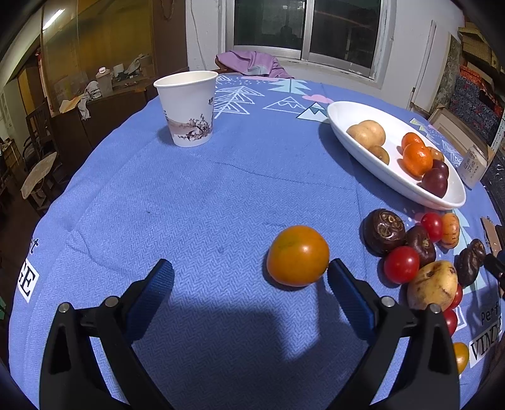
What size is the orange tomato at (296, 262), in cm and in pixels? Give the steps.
Real size: about 3.6 cm
Edge pixels: (292, 286), (304, 225)
Size in pixels = sqrt((304 - 292)^2 + (286 - 225)^2) = 62 px
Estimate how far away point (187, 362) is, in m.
0.08
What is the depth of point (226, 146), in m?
0.22
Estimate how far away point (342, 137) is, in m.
0.19
